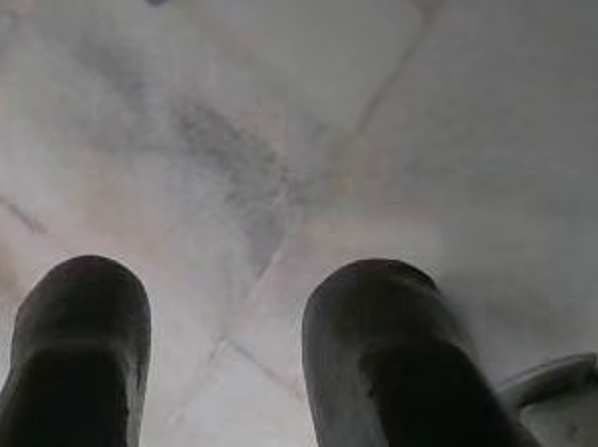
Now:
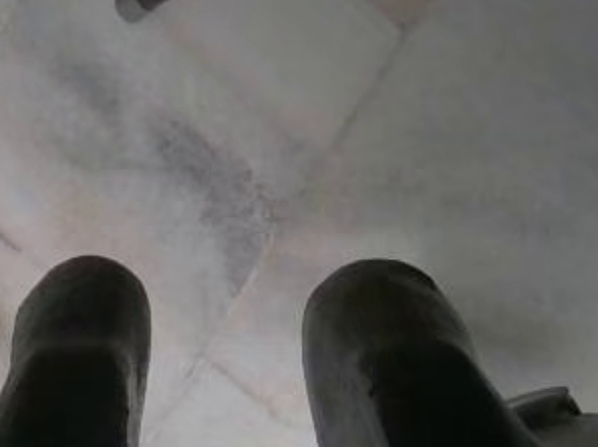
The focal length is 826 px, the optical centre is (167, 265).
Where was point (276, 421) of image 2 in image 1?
[300, 404]
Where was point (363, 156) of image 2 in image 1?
[387, 137]
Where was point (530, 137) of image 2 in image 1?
[556, 119]
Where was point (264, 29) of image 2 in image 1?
[288, 11]
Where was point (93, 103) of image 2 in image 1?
[117, 86]
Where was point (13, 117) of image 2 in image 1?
[36, 100]
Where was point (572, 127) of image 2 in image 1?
out of view
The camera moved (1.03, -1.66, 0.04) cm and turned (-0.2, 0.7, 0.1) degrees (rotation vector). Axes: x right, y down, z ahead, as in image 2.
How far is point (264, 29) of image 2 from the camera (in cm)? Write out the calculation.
In image 1: (288, 11)
Lens distortion: small
Corrected for the turn = (288, 11) rotated by (0.2, -0.7, -0.1) degrees = (277, 8)
Disparity in y = 8 - 29 = -21 px
Pixels from centre = 8 - 265 = -257 px
Depth = (focal length · move down - pixels from centre · move ahead) / disparity = (826 · (-1.66) - (-257) · 0.04) / (-21) = (-1371.16 - (-10.28)) / (-21) = -1360.88 / (-21) = 64.8 cm
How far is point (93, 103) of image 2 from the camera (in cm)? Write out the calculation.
In image 1: (117, 86)
Lens distortion: small
Corrected for the turn = (117, 86) rotated by (0.2, -0.7, -0.1) degrees = (107, 83)
Disparity in y = 83 - 103 = -20 px
Pixels from centre = 83 - 265 = -182 px
Depth = (focal length · move down - pixels from centre · move ahead) / disparity = (826 · (-1.66) - (-182) · 0.04) / (-20) = (-1371.16 - (-7.28)) / (-20) = -1363.88 / (-20) = 68.2 cm
